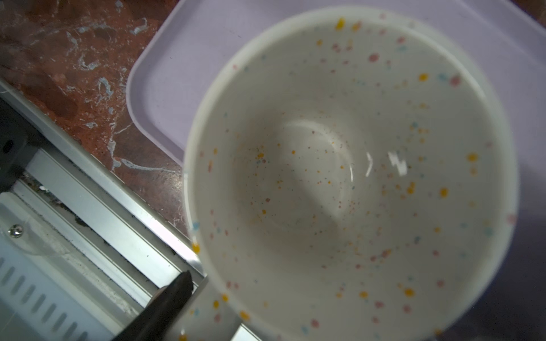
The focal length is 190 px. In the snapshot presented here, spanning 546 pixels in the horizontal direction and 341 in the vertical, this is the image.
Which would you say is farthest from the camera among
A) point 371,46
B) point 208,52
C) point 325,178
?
point 208,52

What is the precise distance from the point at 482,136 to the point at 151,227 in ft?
0.622

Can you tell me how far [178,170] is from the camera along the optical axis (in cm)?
15.3

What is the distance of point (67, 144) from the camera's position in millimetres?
157

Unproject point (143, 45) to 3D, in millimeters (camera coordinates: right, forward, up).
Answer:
(-98, 155, 95)

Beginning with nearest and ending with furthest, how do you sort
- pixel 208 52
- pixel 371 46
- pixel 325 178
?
pixel 371 46 < pixel 325 178 < pixel 208 52

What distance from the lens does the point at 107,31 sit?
0.512 feet

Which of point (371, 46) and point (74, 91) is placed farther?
point (74, 91)

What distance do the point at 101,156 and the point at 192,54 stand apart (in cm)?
10.6

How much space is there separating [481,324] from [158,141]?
0.269 meters

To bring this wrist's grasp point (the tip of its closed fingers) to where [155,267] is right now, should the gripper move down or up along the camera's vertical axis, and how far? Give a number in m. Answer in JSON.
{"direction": "down", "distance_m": 0.021}

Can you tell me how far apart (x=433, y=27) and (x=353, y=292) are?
0.604 ft

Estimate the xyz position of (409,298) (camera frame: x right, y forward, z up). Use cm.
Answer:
(4.5, 6.1, -3.7)

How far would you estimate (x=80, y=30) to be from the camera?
0.157m

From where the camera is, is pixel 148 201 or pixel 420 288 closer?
pixel 420 288

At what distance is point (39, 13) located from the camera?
0.159 metres

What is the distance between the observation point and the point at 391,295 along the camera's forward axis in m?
0.065

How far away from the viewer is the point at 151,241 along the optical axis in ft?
0.509

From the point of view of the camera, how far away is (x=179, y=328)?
62 mm

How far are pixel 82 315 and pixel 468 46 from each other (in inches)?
13.93

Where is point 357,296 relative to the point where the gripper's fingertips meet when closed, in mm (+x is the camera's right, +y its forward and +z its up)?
(34, -25, 9)

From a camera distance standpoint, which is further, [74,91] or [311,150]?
[74,91]

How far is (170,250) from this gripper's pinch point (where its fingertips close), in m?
0.099

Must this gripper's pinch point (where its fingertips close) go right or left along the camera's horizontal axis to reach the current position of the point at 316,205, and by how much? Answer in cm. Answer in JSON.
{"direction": "right", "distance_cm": 3.5}

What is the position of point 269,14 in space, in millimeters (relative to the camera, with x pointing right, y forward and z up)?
(3, 147, 112)

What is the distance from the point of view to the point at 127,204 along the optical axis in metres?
0.155

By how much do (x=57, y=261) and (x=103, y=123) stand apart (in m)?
0.110
